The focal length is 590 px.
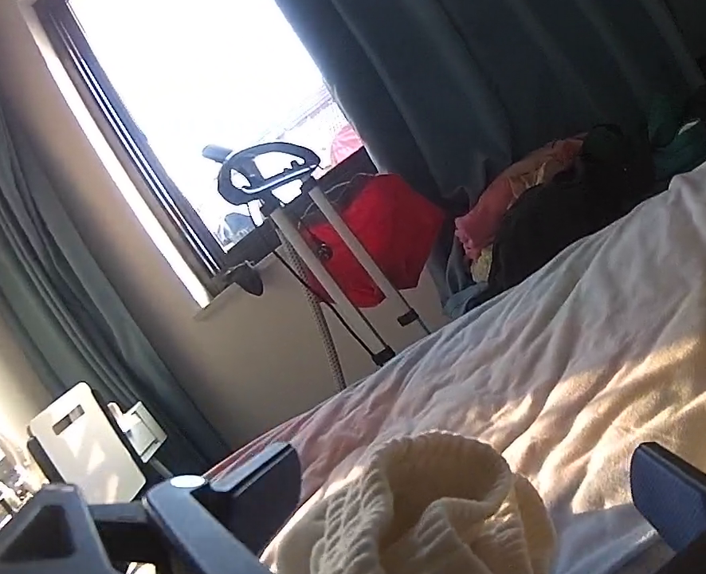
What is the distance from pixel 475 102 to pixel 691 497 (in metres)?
1.603

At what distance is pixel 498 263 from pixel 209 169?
122.7 cm

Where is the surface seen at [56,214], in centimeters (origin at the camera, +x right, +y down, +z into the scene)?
(-110.2, -26.7, 198.4)

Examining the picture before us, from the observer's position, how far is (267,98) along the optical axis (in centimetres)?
192.0

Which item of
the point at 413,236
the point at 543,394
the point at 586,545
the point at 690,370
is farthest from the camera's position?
the point at 413,236

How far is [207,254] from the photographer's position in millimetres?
2103

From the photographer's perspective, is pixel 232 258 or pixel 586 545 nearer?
pixel 586 545

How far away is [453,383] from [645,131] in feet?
2.993

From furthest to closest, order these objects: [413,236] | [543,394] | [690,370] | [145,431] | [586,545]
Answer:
1. [145,431]
2. [413,236]
3. [543,394]
4. [690,370]
5. [586,545]

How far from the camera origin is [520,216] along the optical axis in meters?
1.173

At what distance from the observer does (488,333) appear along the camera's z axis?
636 mm

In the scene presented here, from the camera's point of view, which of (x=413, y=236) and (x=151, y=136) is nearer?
(x=413, y=236)

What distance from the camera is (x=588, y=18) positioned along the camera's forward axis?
4.816 ft

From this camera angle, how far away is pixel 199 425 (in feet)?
6.753

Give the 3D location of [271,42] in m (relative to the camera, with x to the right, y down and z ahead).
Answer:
(-0.296, -0.807, 1.860)

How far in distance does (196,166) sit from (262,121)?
30.2 cm

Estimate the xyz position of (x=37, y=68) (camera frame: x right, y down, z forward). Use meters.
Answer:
(-1.240, -0.825, 1.939)

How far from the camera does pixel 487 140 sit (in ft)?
5.206

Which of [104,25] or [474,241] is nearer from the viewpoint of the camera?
[474,241]

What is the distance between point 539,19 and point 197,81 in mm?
1161

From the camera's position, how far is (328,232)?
1.467 meters

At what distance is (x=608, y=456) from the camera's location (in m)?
0.331

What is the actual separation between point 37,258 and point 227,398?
886 mm
